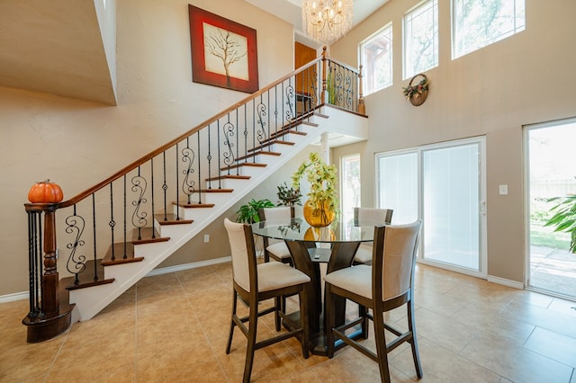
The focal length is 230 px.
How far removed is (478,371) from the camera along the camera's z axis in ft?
5.32

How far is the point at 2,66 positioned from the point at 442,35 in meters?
5.49

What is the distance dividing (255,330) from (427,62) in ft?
15.3

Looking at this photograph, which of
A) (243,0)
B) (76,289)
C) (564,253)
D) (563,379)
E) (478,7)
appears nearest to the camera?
(563,379)

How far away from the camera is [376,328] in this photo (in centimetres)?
145

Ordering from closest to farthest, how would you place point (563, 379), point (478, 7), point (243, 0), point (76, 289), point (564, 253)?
1. point (563, 379)
2. point (76, 289)
3. point (564, 253)
4. point (478, 7)
5. point (243, 0)

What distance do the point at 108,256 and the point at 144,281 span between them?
2.95ft

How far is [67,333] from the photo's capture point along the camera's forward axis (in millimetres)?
2137

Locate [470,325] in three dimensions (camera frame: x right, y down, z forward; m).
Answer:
(1.68, 1.23, 2.17)

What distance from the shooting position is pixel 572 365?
168cm

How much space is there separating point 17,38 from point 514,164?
5.22 metres

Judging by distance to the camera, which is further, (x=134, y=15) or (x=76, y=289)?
(x=134, y=15)

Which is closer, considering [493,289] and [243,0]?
[493,289]

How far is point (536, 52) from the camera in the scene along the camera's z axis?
9.07 ft

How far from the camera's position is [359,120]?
4.72 m

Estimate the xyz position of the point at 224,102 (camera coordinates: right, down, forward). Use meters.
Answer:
(-1.12, -1.58, 4.16)

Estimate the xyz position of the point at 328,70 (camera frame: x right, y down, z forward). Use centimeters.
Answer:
(85, -258, 500)

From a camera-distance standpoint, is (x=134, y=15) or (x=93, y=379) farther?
(x=134, y=15)

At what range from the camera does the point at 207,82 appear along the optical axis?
157 inches

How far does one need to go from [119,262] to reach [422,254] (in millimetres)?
4323

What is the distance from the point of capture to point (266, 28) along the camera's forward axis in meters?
4.64

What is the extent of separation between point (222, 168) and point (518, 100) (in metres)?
4.10

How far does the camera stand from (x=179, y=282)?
3.28 meters
